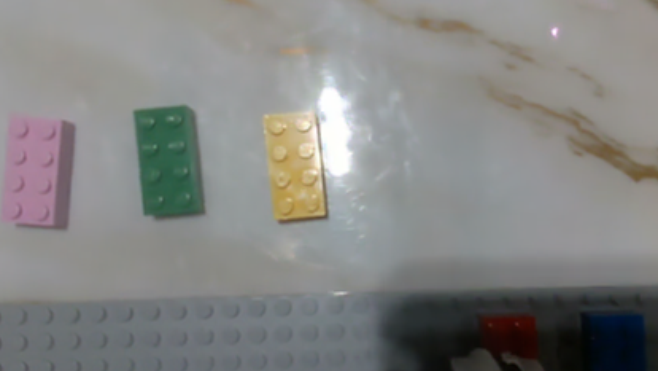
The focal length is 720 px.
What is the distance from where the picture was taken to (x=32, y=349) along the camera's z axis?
22.4 cm

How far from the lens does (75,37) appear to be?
231mm

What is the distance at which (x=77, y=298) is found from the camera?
227 millimetres

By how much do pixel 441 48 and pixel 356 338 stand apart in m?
0.09

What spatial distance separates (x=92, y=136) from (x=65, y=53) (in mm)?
27

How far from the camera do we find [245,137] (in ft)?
0.74

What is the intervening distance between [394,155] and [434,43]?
0.122 feet

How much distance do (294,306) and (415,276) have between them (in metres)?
0.04

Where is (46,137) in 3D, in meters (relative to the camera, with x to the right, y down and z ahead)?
(-0.083, -0.014, 0.220)

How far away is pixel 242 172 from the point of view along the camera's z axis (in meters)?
0.23

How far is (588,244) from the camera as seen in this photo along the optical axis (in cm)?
22.0

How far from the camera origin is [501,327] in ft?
0.69

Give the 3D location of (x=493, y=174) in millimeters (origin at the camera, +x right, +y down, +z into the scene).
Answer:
(52, -4, 223)

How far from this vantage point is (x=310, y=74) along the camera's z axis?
0.746ft

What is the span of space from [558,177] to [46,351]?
0.17 metres

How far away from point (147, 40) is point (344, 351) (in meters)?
0.11

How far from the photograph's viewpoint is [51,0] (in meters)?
0.23

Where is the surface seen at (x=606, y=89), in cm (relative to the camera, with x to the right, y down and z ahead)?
(8.7, -3.0, 22.3)
